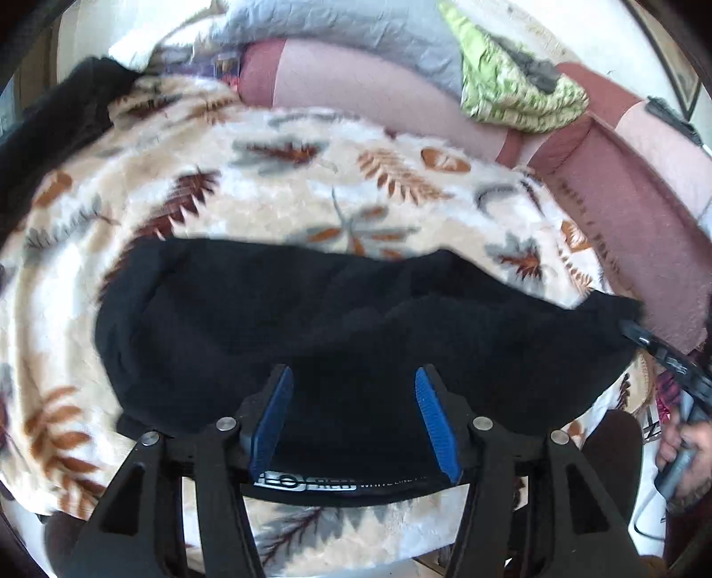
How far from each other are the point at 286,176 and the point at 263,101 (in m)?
0.359

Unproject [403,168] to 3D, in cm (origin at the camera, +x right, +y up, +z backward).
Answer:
(7.9, 20.8, -40.3)

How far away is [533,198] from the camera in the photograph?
552mm

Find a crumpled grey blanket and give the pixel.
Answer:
(356, 31)

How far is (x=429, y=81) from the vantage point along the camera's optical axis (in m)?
0.480

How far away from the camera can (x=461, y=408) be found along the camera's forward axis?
0.081 meters

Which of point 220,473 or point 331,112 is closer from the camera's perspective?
point 220,473

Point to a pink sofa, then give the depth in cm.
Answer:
(382, 93), 49.7 cm

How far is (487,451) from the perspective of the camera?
0.059 metres

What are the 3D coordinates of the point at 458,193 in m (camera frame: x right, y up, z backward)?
(0.175, 0.176, -0.413)

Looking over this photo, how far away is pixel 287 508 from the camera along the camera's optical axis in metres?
0.126

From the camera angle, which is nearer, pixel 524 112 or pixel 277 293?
pixel 277 293

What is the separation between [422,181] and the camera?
39.6 centimetres

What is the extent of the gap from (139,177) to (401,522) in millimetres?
413

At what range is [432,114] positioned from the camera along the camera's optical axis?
54.1 centimetres

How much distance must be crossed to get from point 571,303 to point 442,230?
24.7cm

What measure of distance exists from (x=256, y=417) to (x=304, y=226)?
219 mm

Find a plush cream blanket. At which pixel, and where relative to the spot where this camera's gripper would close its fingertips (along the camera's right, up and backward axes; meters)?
[276,200], offset (-0.085, 0.141, -0.145)

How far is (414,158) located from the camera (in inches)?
17.40

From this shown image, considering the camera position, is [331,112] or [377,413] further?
[331,112]

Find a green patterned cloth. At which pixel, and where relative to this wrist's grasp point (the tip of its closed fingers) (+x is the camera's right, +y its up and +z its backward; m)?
(520, 93), offset (0.383, 0.505, -0.276)
